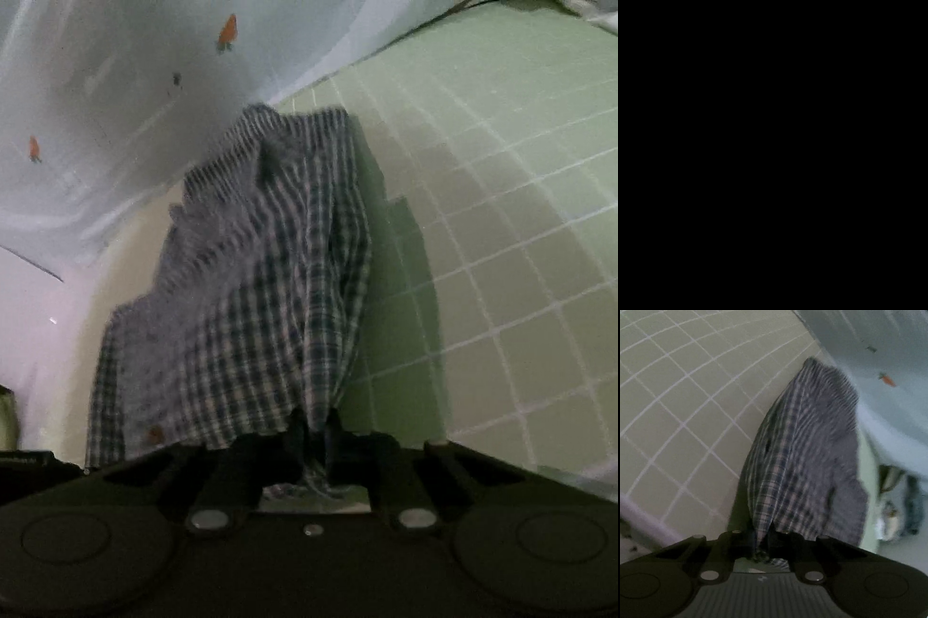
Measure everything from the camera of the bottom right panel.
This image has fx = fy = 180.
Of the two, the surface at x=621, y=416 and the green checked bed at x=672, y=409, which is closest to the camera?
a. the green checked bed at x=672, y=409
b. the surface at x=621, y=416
b. the surface at x=621, y=416
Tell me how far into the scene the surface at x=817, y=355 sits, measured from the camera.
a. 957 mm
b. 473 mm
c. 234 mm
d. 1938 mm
b. 473 mm
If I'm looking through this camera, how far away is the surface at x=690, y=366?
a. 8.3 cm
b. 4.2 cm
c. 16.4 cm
c. 16.4 cm
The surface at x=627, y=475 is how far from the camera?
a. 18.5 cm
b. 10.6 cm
b. 10.6 cm
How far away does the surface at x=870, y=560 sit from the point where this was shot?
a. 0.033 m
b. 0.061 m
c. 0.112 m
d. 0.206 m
b. 0.061 m
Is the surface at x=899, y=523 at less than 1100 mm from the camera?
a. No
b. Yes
b. Yes
